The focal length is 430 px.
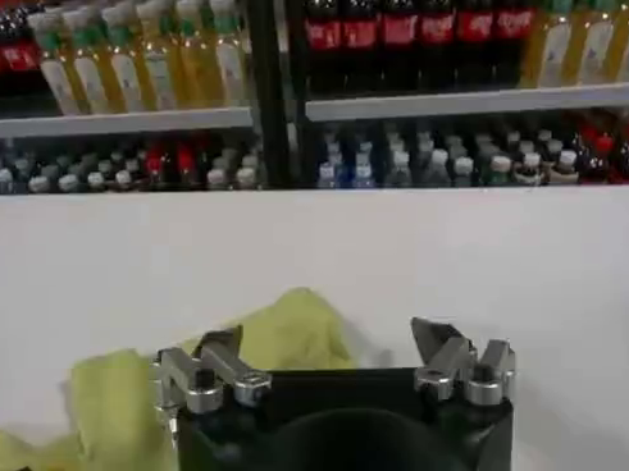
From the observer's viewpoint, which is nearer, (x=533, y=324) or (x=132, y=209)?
(x=533, y=324)

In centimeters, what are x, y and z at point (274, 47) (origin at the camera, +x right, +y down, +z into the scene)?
(-6.8, -31.9, 72.7)

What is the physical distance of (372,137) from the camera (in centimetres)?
107.3

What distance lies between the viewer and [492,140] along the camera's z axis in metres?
1.008

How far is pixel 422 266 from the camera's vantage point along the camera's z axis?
29.1 centimetres

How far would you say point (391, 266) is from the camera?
0.294m

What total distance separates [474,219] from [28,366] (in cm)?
31.7

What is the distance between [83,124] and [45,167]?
11.00 inches

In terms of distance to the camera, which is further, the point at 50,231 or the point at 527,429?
the point at 50,231

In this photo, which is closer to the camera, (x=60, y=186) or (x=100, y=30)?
(x=100, y=30)

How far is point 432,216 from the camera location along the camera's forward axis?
0.342m

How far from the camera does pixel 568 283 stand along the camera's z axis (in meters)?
0.267

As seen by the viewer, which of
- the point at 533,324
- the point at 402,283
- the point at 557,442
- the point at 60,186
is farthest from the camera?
the point at 60,186

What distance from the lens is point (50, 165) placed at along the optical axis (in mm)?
1087

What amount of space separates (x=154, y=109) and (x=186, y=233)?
26.05 inches

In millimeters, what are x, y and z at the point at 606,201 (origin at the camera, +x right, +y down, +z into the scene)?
(240, -28, 343)

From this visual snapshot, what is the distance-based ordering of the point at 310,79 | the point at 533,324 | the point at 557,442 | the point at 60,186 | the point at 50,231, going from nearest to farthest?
the point at 557,442 < the point at 533,324 < the point at 50,231 < the point at 310,79 < the point at 60,186

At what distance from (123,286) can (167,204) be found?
0.113 m

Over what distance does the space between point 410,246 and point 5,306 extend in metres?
0.284

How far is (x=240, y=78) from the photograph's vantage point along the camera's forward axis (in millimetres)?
861

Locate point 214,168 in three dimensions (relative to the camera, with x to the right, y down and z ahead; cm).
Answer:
(-23.6, -15.9, 100.9)

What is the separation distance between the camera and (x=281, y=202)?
37.8 cm

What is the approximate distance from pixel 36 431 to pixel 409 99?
31.25 inches
